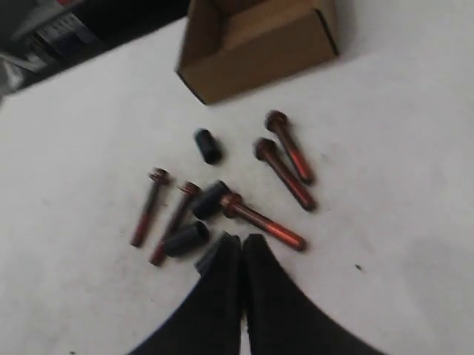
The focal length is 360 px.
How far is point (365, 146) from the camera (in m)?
0.264
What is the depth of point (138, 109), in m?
0.478
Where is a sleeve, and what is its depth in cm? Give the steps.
Position in the image: (186, 239)
Endpoints: (163, 251), (207, 227)
Size in the image = sqrt((207 - 163)**2 + (251 - 227)**2) = 50 px
True size ~ 3.9 cm
Distance = focal length * true size / size in the image = 360 * 3.9 / 50 = 28.1 cm
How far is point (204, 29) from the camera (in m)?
0.426
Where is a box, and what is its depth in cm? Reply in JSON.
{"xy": [255, 54], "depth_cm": 33.1}
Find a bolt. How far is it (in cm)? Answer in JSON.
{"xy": [264, 221], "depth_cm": 26.1}
